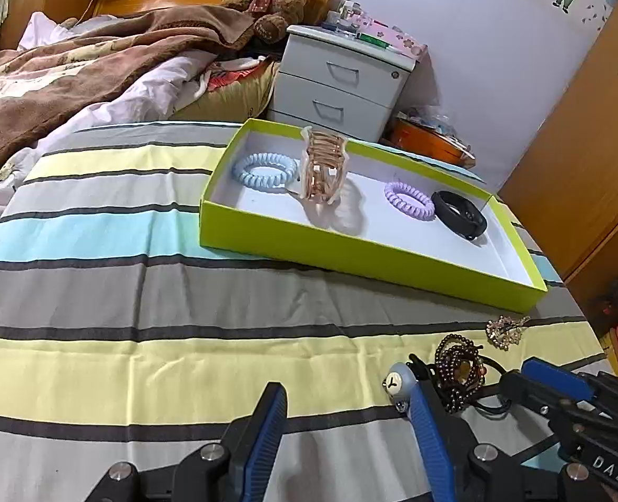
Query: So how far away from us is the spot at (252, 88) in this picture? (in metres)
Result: 0.905 metres
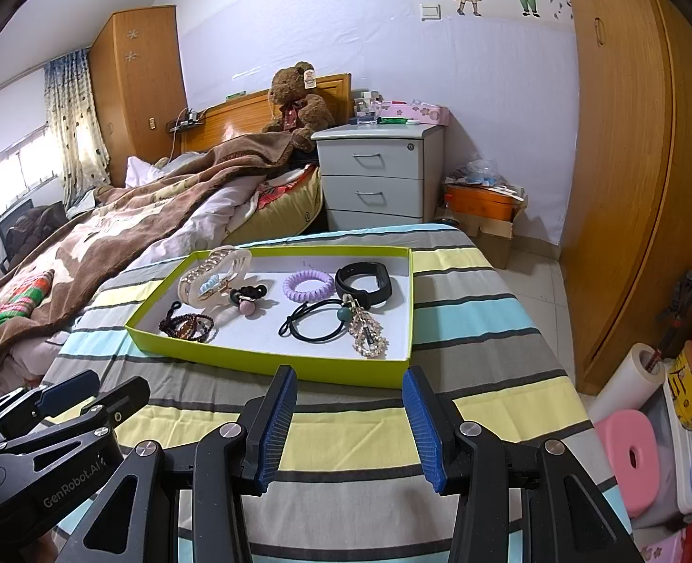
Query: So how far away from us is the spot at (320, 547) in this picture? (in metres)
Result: 0.112 metres
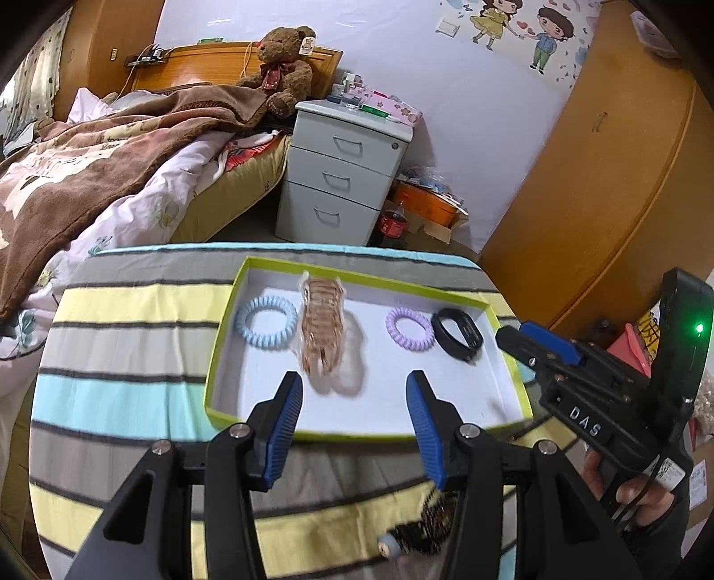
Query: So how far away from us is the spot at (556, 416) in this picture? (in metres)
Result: 0.104 metres
